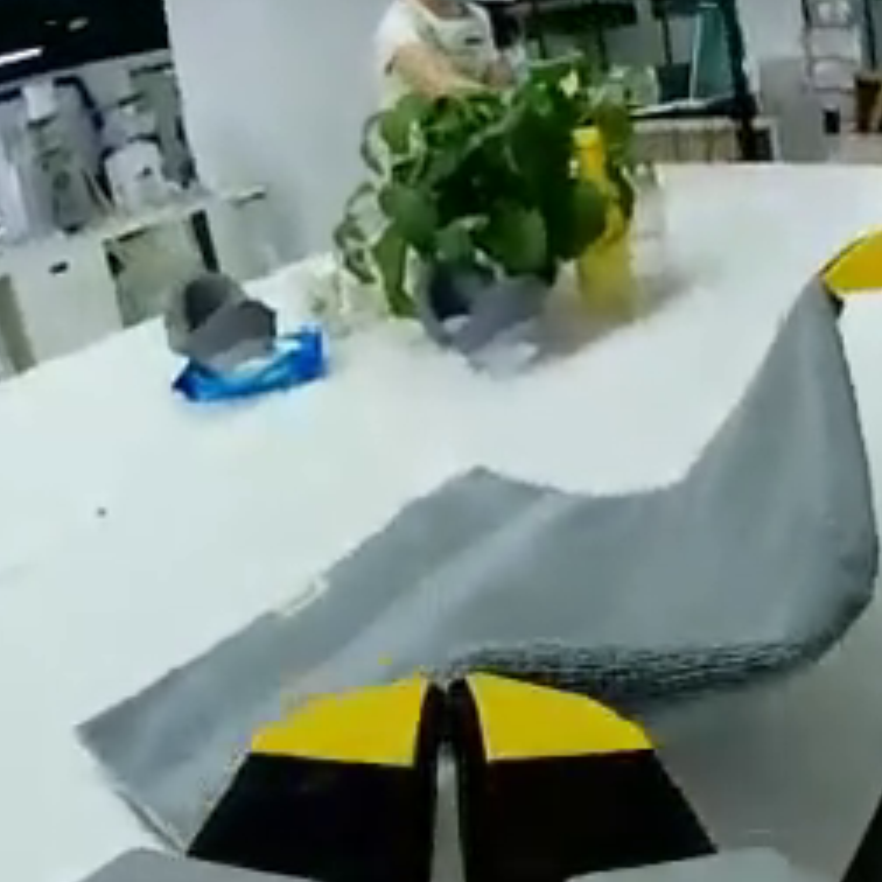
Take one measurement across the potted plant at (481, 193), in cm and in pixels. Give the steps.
True span ≈ 35.3 cm
Opposite edges: (346, 215), (629, 171)
Span in pixels = sqrt((629 - 346)^2 + (215 - 171)^2) = 286 px
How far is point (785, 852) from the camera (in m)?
0.22
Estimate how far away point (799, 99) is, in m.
3.28
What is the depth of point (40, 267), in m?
2.49
